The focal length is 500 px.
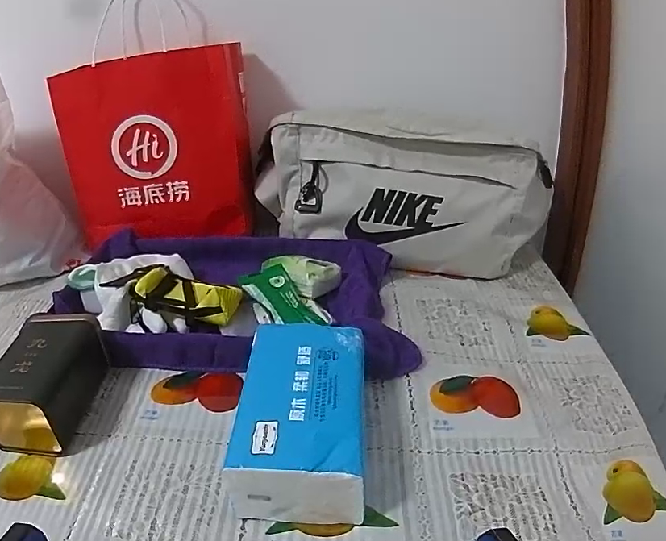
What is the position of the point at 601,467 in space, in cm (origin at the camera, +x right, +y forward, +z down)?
(22.8, 34.4, 14.5)

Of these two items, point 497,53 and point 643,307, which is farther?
point 497,53

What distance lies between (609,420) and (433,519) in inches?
8.29

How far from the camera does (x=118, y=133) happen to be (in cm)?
56.5

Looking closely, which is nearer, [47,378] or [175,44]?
[47,378]

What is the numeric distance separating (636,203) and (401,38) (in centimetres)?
39.2

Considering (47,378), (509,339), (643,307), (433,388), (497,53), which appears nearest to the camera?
(47,378)

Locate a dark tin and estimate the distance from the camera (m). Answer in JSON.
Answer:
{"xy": [38, 384], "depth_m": 0.325}

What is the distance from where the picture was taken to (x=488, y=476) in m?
0.34

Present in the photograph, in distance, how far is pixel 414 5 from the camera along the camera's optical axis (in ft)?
2.08

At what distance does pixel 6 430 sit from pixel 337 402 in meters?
0.27

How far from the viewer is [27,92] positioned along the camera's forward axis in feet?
2.04

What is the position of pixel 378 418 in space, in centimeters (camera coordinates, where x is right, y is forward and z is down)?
(3.8, 38.8, 11.8)

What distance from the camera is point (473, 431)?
0.38 meters

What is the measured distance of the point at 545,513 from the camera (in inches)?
11.99

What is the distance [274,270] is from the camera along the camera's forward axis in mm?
540

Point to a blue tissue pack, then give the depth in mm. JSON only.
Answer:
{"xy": [304, 420], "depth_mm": 306}

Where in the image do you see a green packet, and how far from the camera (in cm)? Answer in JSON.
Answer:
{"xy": [292, 291], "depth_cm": 51.2}

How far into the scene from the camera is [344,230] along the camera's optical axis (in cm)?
60.1

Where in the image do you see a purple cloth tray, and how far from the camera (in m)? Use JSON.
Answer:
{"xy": [364, 291], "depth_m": 0.499}

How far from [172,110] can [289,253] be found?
0.750 ft
